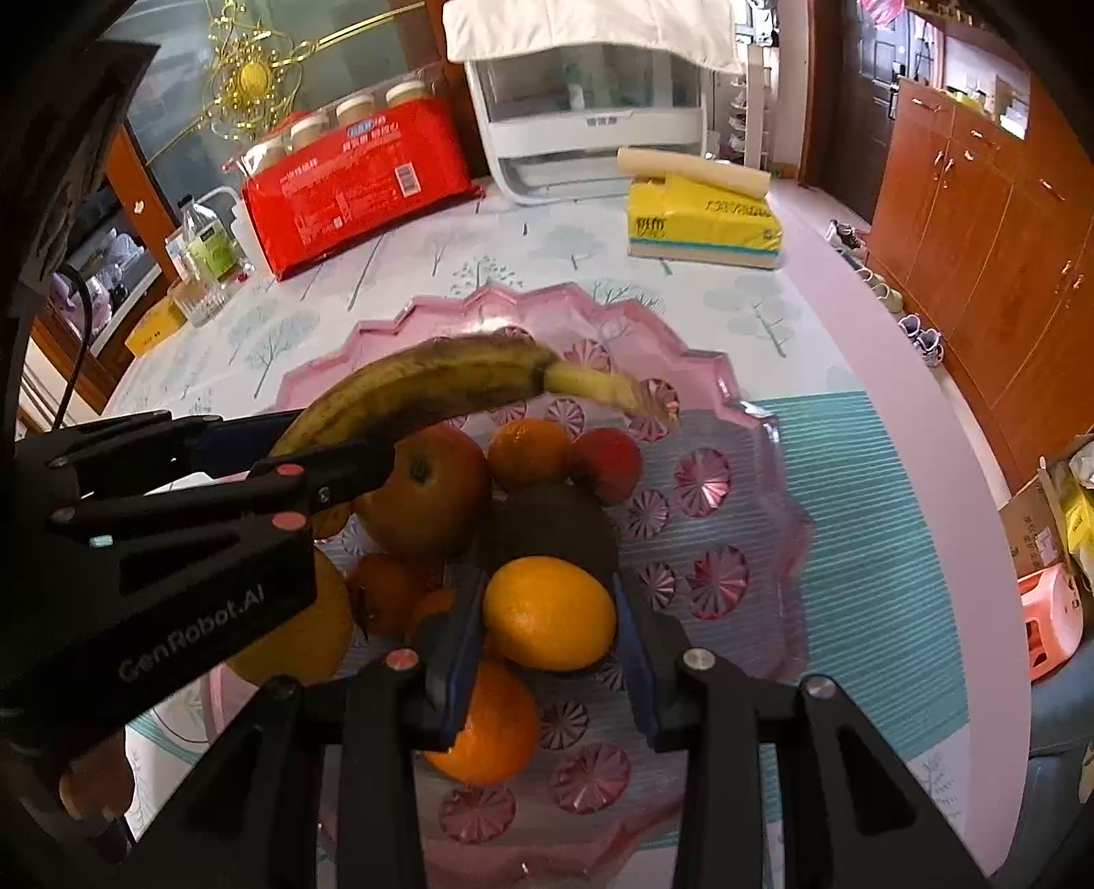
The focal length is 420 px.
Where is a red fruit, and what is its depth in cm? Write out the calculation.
Position in the image: (609, 462)
Edge pixels: (584, 432), (634, 489)
Apparent size = sqrt((634 - 584)**2 + (489 - 432)**2) = 76 px
Actual size ~ 3.2 cm
Depth = focal length * actual size / apparent size = 420 * 3.2 / 76 = 17.7 cm
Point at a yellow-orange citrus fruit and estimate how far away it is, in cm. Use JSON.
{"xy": [550, 612], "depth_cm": 10.0}
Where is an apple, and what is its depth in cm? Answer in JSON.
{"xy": [425, 492], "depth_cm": 17.0}
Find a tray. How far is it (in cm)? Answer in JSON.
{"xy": [738, 479], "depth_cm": 14.9}
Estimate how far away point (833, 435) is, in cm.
21.2
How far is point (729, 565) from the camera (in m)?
0.140
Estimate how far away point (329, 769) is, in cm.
11.3
